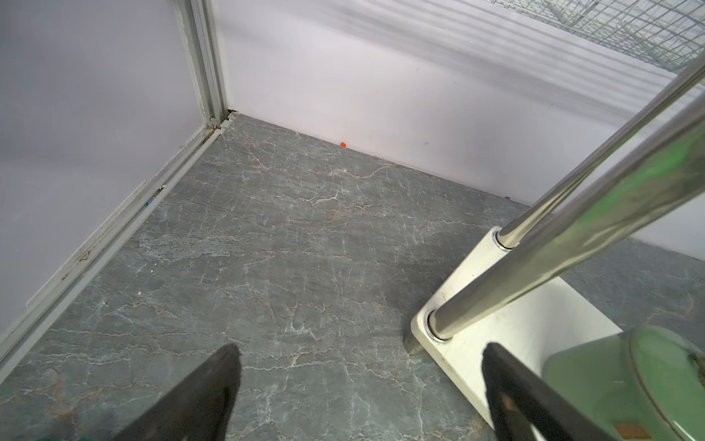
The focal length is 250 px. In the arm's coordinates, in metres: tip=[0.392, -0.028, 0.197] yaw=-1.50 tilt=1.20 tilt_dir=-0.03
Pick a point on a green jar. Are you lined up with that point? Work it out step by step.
Green jar: at (630, 377)
Going straight down, the gripper lands at: (307, 410)
Gap right in the image: about 0.202 m
Gap up in the image: about 0.008 m
Image right, in the arm's axes = (cos(yaw), sin(yaw)) = (cos(-1.50), sin(-1.50)) = (0.071, -0.997)
Image up, in the arm's axes = (-sin(yaw), cos(yaw)) = (0.997, 0.071)
Move = gap right * image right + gap up * image up = 0.202 * (0.071, -0.997) + 0.008 * (0.997, 0.071) = (0.022, -0.201) m
New position = tip + move = (0.392, -0.028) + (0.022, -0.201) = (0.414, -0.229) m
Length of the move = sqrt(0.022^2 + (-0.201)^2) = 0.202 m
Lined up (within 0.02 m)? 0.202 >= 0.02, so no
